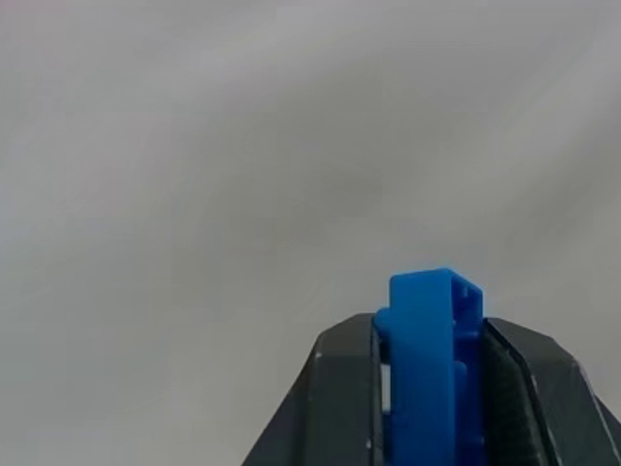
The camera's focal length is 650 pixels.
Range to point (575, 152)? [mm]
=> 124 mm
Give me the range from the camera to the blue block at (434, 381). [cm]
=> 8.6 cm
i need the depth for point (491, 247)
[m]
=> 0.115 m
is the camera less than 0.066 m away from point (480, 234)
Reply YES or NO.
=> NO
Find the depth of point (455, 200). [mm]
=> 122 mm
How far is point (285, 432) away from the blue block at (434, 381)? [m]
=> 0.026 m
